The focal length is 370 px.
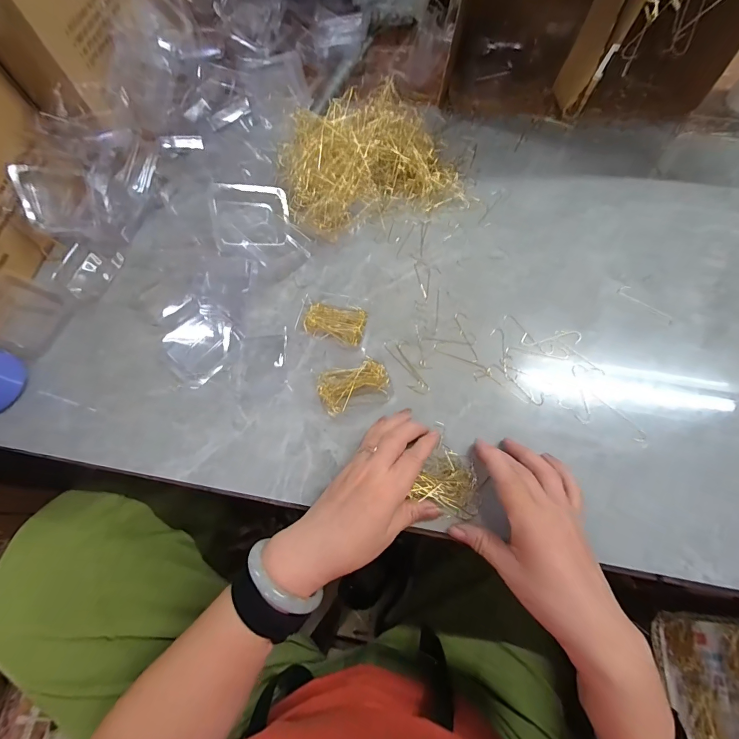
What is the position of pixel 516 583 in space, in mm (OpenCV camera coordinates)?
(111, 162, 278)

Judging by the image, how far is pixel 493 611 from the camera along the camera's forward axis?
45.4 cm

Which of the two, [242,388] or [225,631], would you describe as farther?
[242,388]

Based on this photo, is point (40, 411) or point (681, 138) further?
point (681, 138)

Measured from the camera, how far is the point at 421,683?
1.218 ft

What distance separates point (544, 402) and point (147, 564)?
1.405 feet

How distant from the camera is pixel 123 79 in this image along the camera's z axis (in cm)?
48.3

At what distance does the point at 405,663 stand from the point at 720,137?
31.25 inches

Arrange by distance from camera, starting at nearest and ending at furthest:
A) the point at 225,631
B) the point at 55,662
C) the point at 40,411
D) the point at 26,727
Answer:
the point at 225,631, the point at 55,662, the point at 40,411, the point at 26,727

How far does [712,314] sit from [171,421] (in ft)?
1.97

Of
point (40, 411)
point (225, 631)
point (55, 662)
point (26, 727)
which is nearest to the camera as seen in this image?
point (225, 631)

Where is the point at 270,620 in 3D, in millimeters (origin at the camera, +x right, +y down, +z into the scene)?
(-75, 190, 279)

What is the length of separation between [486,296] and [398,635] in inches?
17.31

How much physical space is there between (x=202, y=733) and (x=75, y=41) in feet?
2.33

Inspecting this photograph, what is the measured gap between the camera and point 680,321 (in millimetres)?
405

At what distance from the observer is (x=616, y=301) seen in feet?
1.37

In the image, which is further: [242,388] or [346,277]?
[346,277]

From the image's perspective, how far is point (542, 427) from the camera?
14.22 inches

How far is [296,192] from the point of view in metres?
0.45

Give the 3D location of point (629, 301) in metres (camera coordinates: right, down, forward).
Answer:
(0.295, -0.077, 0.417)

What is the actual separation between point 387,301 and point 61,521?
1.329 feet

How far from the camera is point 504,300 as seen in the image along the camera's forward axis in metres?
0.43

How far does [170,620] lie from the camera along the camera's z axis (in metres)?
0.35
